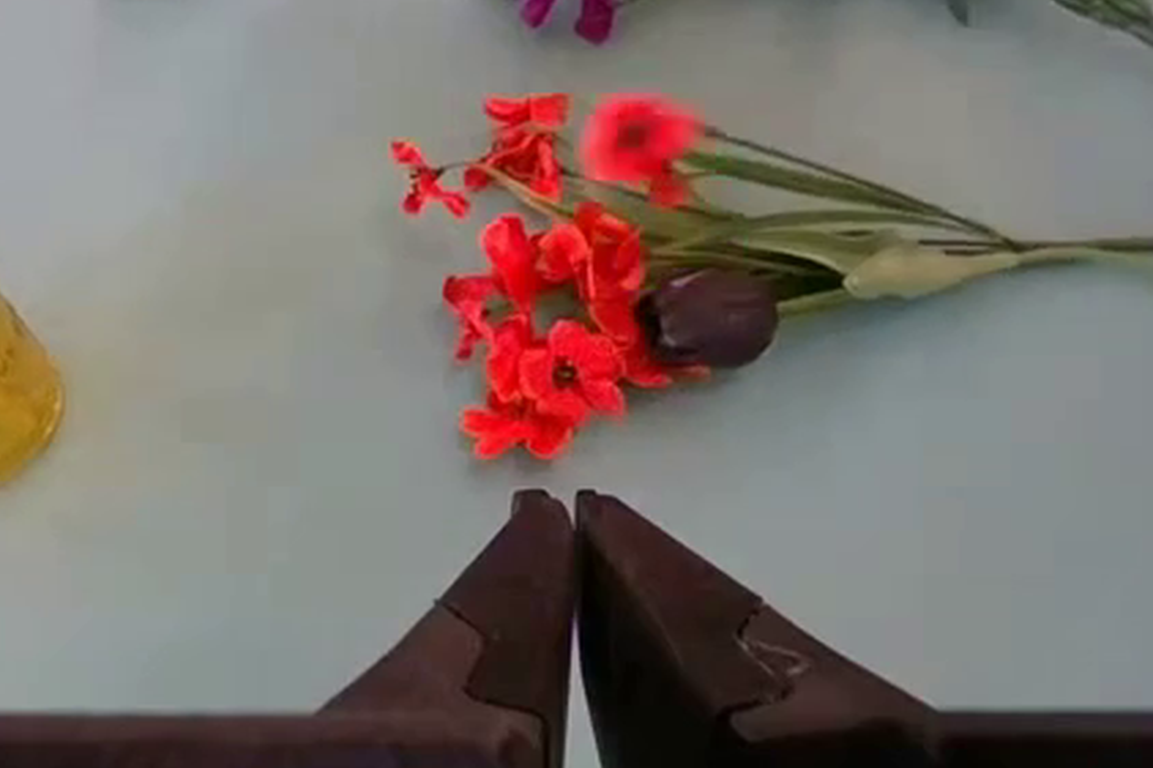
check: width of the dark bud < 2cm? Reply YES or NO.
NO
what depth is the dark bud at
The depth is 28.6cm.
